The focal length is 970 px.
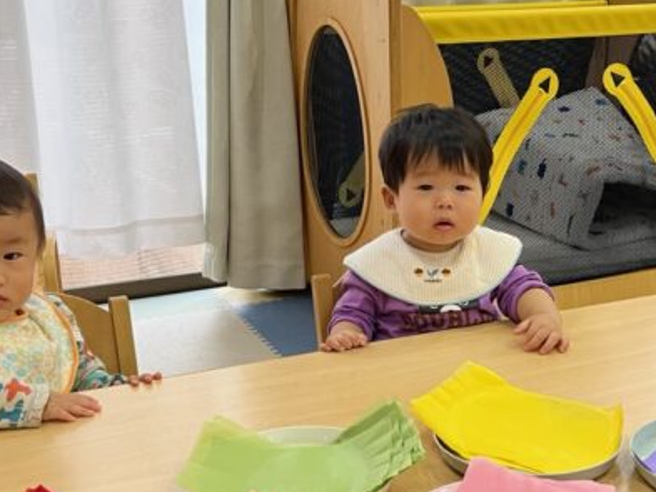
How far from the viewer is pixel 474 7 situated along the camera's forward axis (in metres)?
2.87

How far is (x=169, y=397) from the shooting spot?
46.1 inches

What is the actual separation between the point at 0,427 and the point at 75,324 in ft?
0.96

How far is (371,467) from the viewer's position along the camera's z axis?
0.94m

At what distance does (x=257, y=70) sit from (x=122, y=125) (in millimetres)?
412

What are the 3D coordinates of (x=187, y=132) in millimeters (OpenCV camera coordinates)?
(-393, -319, 2784)

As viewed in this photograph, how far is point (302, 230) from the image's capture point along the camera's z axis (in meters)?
2.94

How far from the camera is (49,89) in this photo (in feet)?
8.75

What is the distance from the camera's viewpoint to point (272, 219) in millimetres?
2894

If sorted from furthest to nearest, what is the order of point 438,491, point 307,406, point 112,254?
point 112,254 → point 307,406 → point 438,491

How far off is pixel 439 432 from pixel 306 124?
1.93 meters

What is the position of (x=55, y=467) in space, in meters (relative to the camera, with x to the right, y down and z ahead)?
(-0.28, 0.23, 1.01)

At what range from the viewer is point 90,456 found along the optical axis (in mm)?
1033

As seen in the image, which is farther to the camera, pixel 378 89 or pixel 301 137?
pixel 301 137

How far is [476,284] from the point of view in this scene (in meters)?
1.50

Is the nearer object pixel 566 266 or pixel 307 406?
pixel 307 406

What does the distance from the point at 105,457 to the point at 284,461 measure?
7.9 inches

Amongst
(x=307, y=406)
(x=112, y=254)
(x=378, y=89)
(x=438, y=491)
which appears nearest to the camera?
(x=438, y=491)

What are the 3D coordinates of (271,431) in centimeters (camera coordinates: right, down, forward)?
(-6, 20, 105)

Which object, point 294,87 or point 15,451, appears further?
point 294,87

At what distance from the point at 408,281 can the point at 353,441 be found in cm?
54

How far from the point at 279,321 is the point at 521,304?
140 cm

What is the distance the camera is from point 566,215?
2610 millimetres
